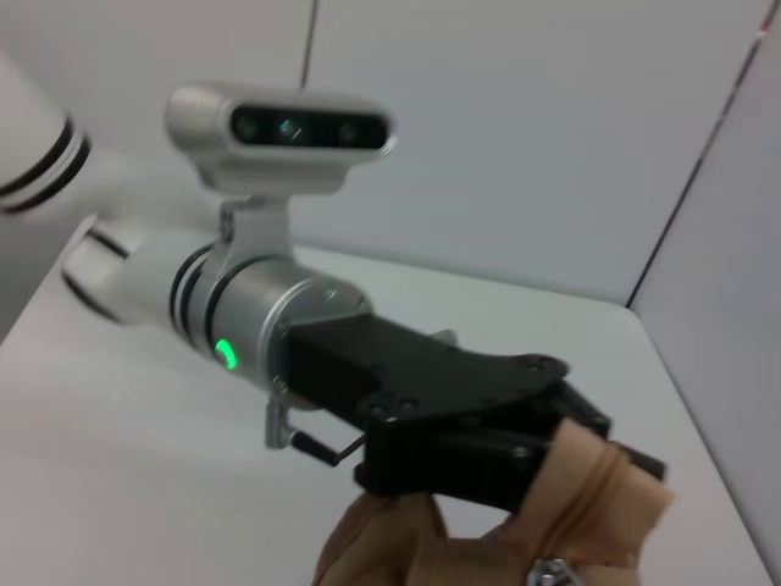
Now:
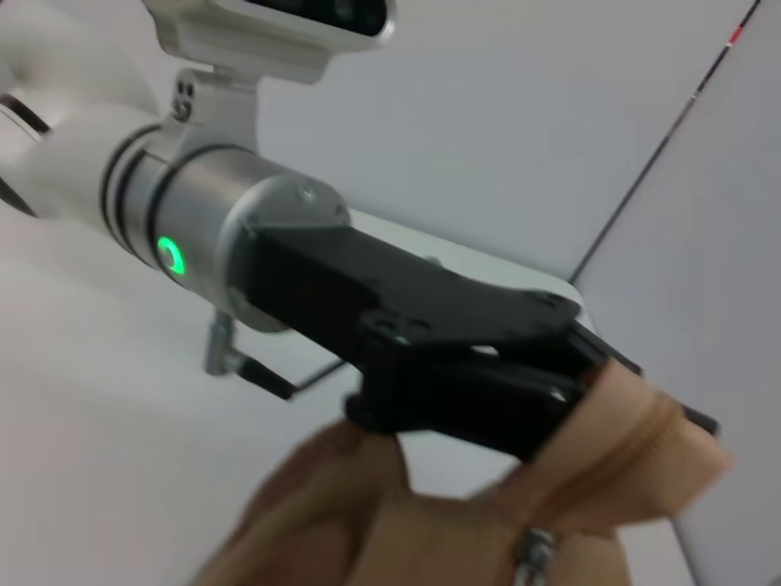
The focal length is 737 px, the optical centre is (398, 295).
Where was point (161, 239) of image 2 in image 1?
[219, 342]
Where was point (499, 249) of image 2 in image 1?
[550, 285]
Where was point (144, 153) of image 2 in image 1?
[201, 271]
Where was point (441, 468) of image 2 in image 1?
hidden
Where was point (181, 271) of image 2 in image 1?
[233, 365]
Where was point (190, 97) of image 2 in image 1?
[232, 223]
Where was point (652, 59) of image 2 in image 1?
[672, 91]
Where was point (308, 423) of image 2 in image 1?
hidden
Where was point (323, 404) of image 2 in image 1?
hidden
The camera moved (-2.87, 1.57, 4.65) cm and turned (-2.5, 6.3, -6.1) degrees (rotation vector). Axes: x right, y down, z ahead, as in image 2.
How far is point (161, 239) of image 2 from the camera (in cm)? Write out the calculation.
Match in image 1: (219, 342)
Lens distortion: small
With the camera's turn undone = (219, 342) rotated by (2.5, -6.3, 6.1) degrees = (128, 287)
Parallax in y = 287 - 239 = 48 px
Pixels from centre = 287 - 295 = -8 px
Depth = (focal length * move down - pixels from centre * move ahead) / parallax = (737 * 1.57 - (-8) * 4.65) / 48 = (1157.09 - (-37.2)) / 48 = 1194.29 / 48 = 24.9 cm
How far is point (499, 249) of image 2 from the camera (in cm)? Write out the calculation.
Match in image 1: (550, 285)
Lens distortion: small
With the camera's turn undone = (550, 285) rotated by (2.5, -6.3, 6.1) degrees = (469, 265)
Parallax in x = 469 - 499 = -30 px
Pixels from centre = 469 - 398 = 71 px
Depth = (focal length * move right - pixels from centre * move ahead) / parallax = (737 * (-2.87) - 71 * 4.65) / (-30) = (-2115.19 - 330.15) / (-30) = -2445.34 / (-30) = 81.5 cm
